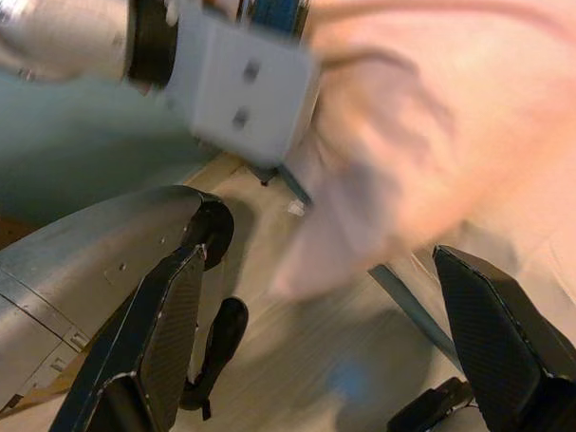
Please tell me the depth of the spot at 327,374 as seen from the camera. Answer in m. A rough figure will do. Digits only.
0.63

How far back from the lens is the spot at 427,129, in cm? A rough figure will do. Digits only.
17

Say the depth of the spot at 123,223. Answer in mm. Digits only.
323

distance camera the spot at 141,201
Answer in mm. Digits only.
355

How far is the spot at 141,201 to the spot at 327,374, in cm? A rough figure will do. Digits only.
43

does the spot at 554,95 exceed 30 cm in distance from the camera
no

